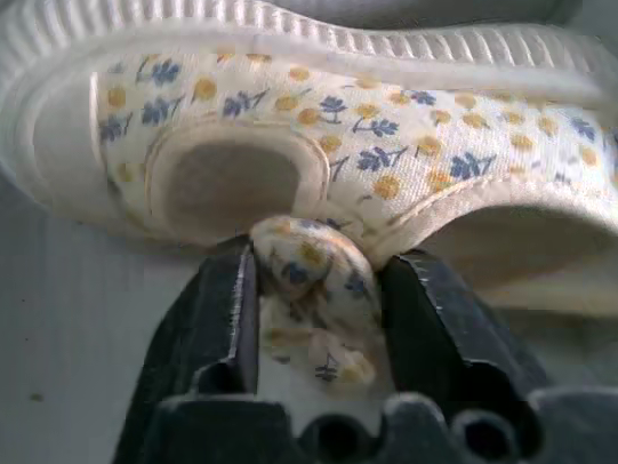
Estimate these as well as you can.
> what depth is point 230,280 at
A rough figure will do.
Depth: 8 cm.
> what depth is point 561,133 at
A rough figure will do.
Depth: 11 cm.
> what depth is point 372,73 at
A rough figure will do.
Depth: 11 cm.
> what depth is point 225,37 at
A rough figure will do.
Depth: 11 cm.
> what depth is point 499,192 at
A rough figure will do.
Depth: 10 cm.
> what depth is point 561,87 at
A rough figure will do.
Depth: 11 cm.
